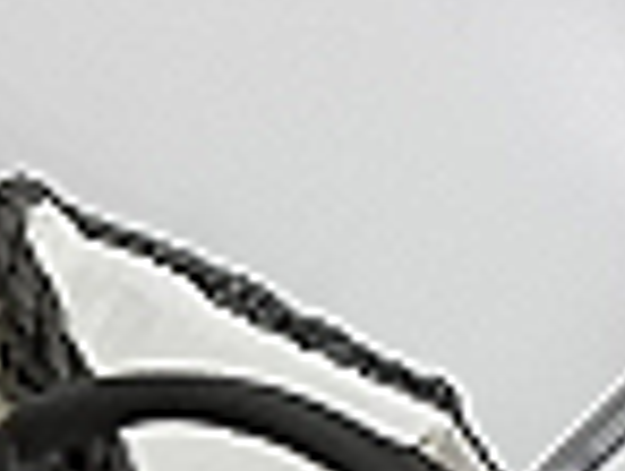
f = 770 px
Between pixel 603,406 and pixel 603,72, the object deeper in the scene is pixel 603,406.
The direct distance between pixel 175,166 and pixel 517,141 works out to 15 inches.
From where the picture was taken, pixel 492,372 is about 45 inches away.
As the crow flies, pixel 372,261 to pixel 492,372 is 18 inches.
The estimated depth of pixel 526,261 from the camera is 39 inches.
